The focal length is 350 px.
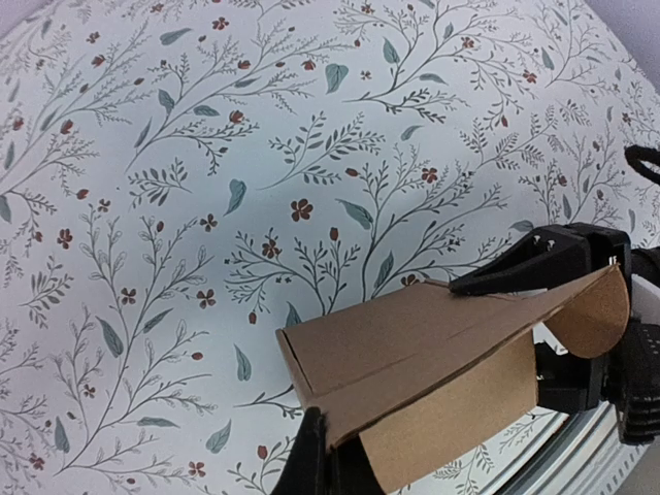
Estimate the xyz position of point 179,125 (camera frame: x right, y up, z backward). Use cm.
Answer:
(-11.9, 9.5, -25.7)

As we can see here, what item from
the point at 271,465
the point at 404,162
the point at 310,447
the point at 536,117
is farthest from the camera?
the point at 536,117

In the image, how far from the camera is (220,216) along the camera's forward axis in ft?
0.81

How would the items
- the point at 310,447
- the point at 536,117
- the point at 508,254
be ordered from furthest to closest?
the point at 536,117, the point at 508,254, the point at 310,447

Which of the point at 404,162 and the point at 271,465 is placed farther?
the point at 404,162

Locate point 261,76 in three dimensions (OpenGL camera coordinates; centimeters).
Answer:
(-5.5, 13.9, -27.0)

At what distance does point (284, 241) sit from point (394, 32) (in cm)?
22.5

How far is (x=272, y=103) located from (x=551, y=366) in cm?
28.0

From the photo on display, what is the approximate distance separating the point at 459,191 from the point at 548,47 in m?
0.24

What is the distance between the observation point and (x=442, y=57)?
290mm

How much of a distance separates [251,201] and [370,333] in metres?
0.14

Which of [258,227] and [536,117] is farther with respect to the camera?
[536,117]

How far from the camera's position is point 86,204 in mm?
240

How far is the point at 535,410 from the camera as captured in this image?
9.51 inches

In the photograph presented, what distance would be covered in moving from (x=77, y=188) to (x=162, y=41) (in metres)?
0.16

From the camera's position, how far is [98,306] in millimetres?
228

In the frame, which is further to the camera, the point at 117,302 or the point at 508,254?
the point at 117,302

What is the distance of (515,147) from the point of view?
28.0 centimetres

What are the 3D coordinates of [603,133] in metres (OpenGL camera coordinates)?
(0.312, 0.123, -0.298)

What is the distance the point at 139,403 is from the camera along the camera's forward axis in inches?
8.63

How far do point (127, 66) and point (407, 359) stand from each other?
330 mm

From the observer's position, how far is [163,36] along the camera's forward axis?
0.27 m

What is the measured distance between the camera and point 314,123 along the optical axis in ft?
0.87
